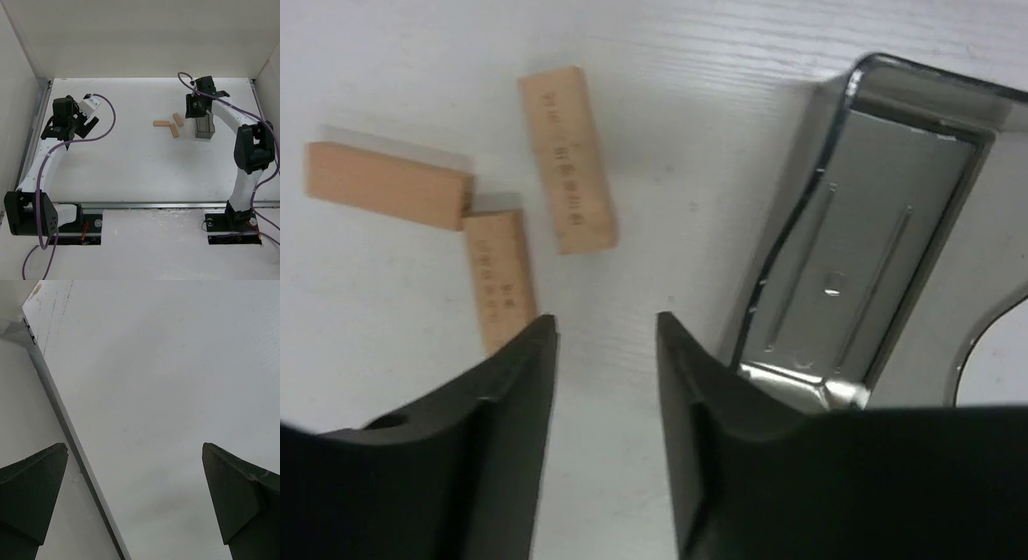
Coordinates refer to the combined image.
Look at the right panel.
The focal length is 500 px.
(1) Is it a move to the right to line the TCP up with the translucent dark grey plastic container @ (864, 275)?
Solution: Yes
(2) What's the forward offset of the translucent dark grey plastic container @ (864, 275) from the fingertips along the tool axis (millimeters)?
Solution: 50 millimeters
